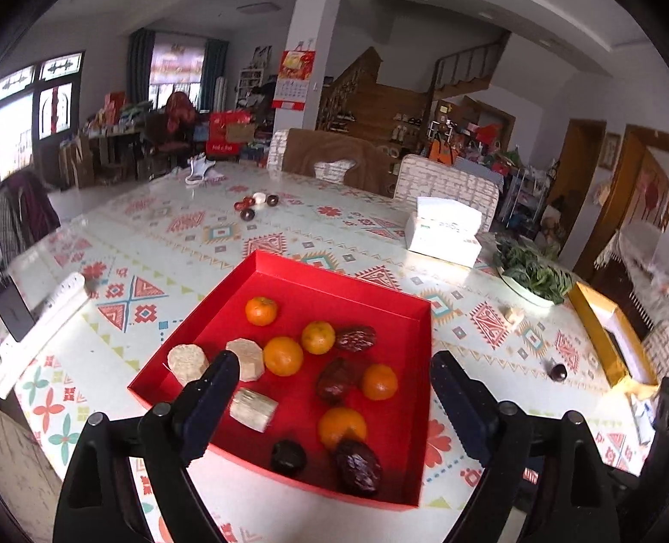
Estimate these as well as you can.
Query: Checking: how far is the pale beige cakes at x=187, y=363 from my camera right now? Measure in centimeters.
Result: 18.5 cm
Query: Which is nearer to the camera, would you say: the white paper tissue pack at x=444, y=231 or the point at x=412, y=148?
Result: the white paper tissue pack at x=444, y=231
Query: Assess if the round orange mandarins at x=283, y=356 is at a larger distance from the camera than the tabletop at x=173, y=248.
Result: no
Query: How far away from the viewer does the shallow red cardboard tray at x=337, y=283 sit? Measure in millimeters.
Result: 325 mm
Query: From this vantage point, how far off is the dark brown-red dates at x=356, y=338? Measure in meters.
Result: 0.256 m
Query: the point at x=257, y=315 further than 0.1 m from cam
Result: yes
